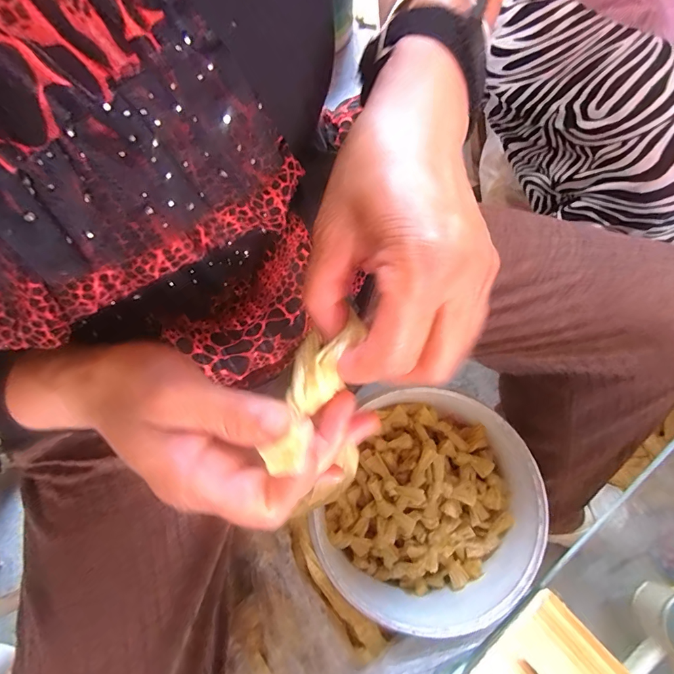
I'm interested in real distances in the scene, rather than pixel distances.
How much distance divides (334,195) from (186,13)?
0.259ft

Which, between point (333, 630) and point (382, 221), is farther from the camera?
point (333, 630)

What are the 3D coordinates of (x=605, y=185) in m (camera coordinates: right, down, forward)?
(0.270, -0.153, 0.416)

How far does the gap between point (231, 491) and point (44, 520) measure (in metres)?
0.236

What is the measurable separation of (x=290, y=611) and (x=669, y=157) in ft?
1.980

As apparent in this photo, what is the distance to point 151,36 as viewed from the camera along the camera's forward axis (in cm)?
13.9

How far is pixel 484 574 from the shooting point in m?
0.517

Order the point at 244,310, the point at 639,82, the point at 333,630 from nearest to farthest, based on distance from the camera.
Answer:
1. the point at 244,310
2. the point at 639,82
3. the point at 333,630

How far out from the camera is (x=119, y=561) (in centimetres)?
30.3

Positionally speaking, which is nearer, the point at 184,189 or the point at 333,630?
the point at 184,189

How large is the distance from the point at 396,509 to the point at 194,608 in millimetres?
256

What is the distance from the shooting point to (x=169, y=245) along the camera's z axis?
0.622 ft

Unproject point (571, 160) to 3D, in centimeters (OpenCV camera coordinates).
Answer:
(25.6, -19.3, 45.1)

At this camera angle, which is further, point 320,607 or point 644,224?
point 320,607

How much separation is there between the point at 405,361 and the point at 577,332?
0.258 metres

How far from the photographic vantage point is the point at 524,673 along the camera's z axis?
240mm

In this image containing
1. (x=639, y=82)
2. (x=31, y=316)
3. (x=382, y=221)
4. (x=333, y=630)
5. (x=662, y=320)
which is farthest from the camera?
(x=333, y=630)

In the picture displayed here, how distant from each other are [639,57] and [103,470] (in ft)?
1.944

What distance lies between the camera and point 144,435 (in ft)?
0.582

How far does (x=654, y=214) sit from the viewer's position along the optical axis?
1.297 ft

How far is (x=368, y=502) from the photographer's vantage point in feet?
1.770

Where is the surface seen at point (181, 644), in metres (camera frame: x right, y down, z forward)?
(-0.114, 0.226, 0.311)

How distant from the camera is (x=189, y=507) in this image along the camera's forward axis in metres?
0.177
